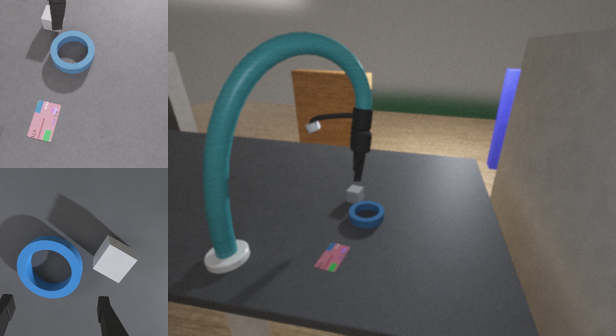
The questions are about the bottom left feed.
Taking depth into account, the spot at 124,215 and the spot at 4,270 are 23.1 centimeters apart.
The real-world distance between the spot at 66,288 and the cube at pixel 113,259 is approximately 9.9 centimeters.
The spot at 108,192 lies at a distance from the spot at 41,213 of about 10.3 centimeters.
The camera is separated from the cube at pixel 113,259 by 22.9 centimeters.
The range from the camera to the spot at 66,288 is 27.7 centimeters.
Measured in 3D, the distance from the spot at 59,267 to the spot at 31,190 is 13.2 centimeters.
